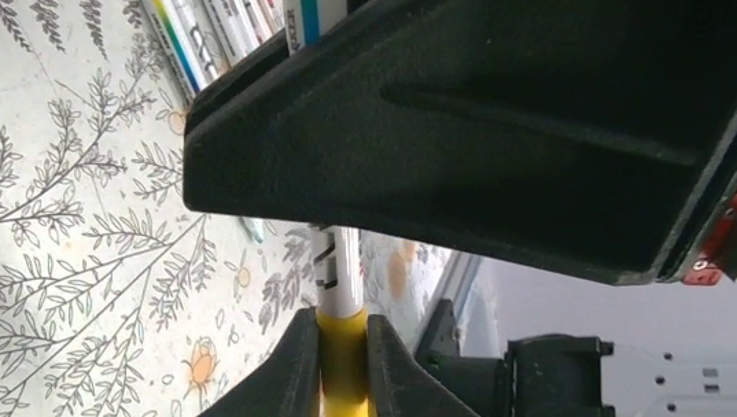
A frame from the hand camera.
closer to viewer pixel (357, 95) vs pixel (92, 110) - Pixel (357, 95).
pixel (471, 77) camera distance - 90 mm.
spatial distance pixel (92, 110) to pixel (52, 281) - 60 mm.
Euclidean distance pixel (357, 95) to pixel (471, 77) - 17 mm.
Euclidean distance pixel (658, 30) to pixel (505, 235) - 39 mm.
pixel (371, 28) z-depth - 85 mm.
